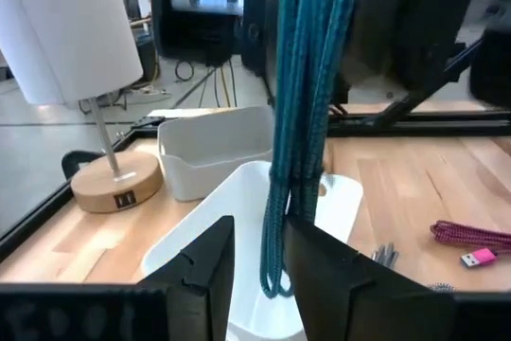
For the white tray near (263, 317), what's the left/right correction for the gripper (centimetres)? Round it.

2 cm right

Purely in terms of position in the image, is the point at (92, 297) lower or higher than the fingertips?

Lower

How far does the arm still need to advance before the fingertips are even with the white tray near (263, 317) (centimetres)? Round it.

About 12 cm

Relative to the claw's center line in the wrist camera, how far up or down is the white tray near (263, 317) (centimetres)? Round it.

16 cm down

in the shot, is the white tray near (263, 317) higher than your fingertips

No

